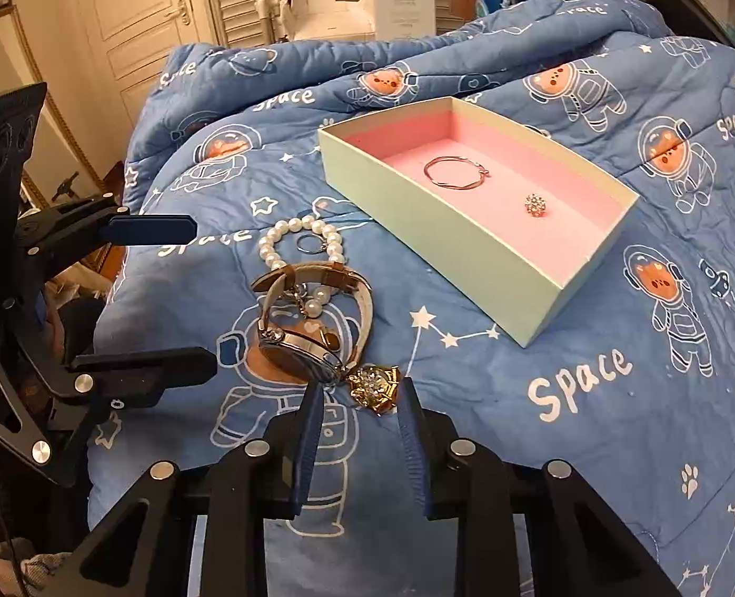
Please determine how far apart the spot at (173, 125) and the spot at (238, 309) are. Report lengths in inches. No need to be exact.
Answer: 12 inches
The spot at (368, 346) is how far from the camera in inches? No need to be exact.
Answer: 6 inches
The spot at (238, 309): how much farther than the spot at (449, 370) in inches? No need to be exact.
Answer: 1 inch
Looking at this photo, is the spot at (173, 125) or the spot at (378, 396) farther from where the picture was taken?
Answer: The spot at (173, 125)
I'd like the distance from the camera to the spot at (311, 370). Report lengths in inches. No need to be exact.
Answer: 6 inches
